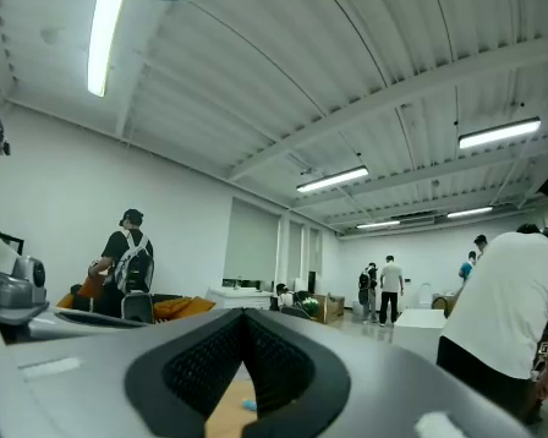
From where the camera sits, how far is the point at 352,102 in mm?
1722

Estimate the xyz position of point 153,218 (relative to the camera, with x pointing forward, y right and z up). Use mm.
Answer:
(2277, -1696, 7)

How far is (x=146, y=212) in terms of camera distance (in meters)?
2.208

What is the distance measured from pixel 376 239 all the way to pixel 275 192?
11.844 ft

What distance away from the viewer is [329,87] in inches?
62.17

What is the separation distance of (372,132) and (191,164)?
8.627 ft

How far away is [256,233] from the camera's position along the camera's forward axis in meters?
3.896

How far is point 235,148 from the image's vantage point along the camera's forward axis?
2.603 m

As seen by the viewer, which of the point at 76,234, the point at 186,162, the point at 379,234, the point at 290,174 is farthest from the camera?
the point at 379,234

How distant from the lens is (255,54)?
4.136ft

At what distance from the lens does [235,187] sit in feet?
11.455

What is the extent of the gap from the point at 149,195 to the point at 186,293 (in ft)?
5.143

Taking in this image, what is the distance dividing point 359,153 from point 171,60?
255.3 cm

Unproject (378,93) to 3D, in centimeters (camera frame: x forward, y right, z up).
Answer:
(151.4, 105.2, 119.9)

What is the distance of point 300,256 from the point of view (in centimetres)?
499.3

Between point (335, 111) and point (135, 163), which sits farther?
point (135, 163)

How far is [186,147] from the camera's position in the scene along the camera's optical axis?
2.521 meters

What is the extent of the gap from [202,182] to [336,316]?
4581mm

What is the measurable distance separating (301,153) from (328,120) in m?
0.796

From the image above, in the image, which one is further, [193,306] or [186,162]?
[186,162]

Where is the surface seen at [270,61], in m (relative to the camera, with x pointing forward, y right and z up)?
(1.340, 0.017, 1.376)

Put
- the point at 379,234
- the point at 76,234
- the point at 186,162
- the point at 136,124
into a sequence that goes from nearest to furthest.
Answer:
1. the point at 76,234
2. the point at 136,124
3. the point at 186,162
4. the point at 379,234

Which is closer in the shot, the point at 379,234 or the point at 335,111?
the point at 335,111
